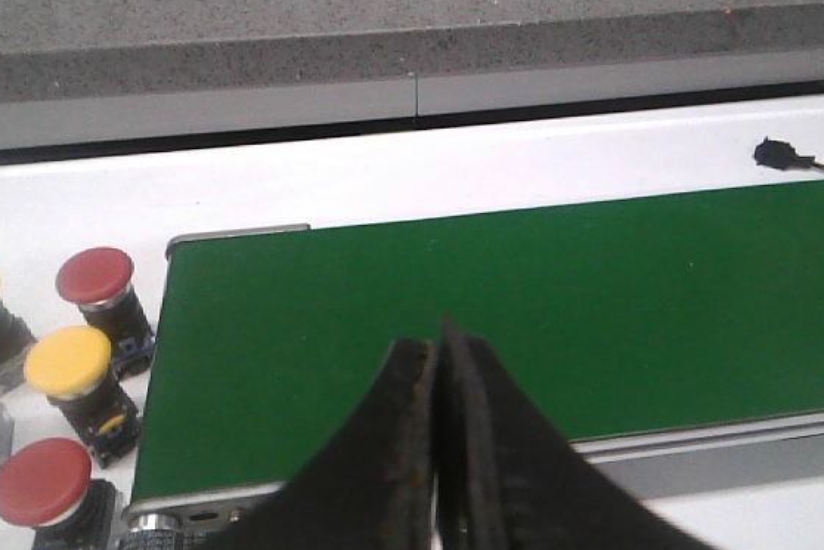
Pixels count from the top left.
Query: Does the yellow button @ column 70, row 361 have a width larger than 50 mm? (Y/N)
Result: N
Query: To head to the yellow button @ column 70, row 361, should the red button @ column 46, row 476 move down or up in the image?
Result: up
Query: Right or left? Which way must the red button @ column 46, row 476 be moved for it to appear horizontally centred in the photo?
Result: right
